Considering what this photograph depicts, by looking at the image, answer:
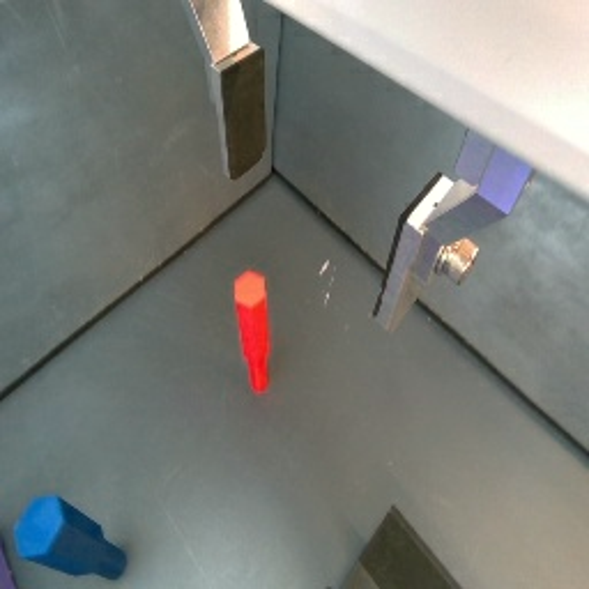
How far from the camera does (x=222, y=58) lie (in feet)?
0.419

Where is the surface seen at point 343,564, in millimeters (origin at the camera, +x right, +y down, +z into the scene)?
(40, 143, 254)

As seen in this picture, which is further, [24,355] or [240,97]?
[24,355]

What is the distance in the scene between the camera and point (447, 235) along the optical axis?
10.0cm

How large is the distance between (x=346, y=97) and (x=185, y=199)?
189 mm

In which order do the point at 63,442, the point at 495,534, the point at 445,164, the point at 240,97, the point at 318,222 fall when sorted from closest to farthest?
the point at 240,97, the point at 495,534, the point at 63,442, the point at 445,164, the point at 318,222

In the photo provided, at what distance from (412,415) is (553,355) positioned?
12.2 cm

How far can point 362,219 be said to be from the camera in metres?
0.382

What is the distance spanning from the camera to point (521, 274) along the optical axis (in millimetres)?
309

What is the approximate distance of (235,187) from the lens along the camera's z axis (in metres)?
0.415

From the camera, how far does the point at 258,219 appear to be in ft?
1.352

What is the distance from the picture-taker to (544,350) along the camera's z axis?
0.300m

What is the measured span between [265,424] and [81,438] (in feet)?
0.497

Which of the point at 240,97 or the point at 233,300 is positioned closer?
the point at 240,97

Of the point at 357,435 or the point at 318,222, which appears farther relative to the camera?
the point at 318,222

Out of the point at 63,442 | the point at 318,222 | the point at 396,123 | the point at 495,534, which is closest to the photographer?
the point at 495,534

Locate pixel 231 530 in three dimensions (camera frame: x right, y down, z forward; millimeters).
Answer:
(-41, 129, 264)

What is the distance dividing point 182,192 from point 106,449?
0.200 m

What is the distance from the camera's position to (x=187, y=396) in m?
0.311

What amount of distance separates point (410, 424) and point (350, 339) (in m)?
0.077

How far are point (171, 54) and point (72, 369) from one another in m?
0.252

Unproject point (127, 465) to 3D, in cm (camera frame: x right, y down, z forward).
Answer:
(-12.7, 10.1, 28.4)

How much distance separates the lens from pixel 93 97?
332 mm
